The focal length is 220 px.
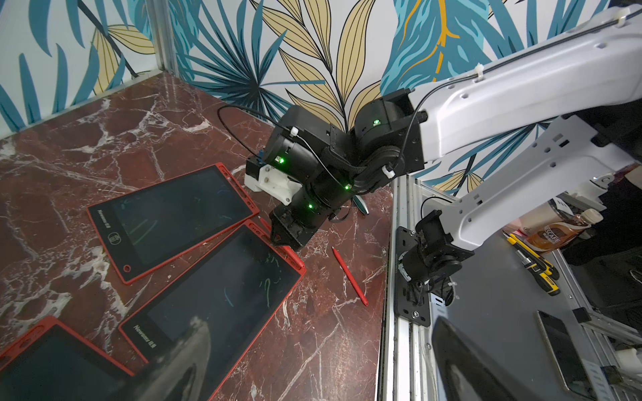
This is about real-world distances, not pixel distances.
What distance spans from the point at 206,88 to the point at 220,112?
16.3 cm

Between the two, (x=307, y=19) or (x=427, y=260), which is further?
(x=307, y=19)

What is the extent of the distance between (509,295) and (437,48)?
0.554 m

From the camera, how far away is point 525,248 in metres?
0.624

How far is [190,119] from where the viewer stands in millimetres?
540

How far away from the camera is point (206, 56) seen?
0.623 m

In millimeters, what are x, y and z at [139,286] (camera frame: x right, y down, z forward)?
(-255, 115, 316)

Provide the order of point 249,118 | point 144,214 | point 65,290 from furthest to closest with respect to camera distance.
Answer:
point 249,118 → point 144,214 → point 65,290

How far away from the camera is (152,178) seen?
0.418 metres

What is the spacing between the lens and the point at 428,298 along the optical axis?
451 millimetres

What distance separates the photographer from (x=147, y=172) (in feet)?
1.383

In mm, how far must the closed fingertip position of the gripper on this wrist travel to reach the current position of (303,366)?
289

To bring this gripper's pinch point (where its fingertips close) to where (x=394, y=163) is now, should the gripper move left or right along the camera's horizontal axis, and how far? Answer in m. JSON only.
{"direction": "right", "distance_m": 0.073}

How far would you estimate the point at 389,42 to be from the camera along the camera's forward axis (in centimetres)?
49.4

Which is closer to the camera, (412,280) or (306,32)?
(412,280)

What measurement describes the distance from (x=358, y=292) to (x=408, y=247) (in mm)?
172

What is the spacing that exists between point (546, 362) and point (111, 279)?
78.9 centimetres

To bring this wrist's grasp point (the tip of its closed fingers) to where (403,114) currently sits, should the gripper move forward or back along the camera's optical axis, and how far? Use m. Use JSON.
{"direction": "forward", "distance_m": 0.140}

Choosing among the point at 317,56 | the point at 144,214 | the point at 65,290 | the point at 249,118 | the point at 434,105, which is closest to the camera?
the point at 434,105

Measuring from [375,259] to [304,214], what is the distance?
235mm

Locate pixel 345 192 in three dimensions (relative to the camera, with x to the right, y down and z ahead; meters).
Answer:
(0.032, -0.008, 0.281)

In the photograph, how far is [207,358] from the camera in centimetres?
9.4

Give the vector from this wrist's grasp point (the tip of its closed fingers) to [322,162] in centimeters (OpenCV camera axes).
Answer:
(0.3, -9.0, 16.4)

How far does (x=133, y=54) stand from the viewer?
1.847 ft

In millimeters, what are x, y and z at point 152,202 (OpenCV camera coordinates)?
(-292, 5, 390)

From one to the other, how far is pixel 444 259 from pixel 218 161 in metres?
0.476

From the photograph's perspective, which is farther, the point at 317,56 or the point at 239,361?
the point at 317,56
